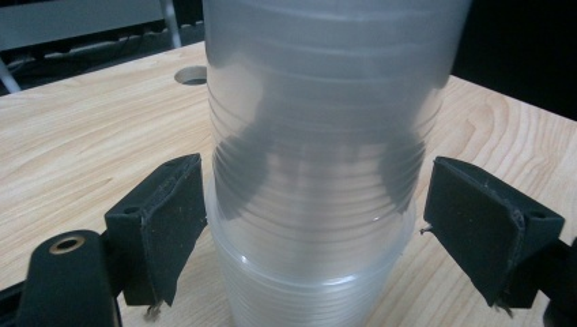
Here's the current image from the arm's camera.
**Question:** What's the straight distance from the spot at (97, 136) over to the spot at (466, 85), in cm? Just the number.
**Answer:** 41.0

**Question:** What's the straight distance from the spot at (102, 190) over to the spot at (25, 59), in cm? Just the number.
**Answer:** 193.6

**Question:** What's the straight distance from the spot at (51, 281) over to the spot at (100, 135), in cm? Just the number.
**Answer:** 25.0

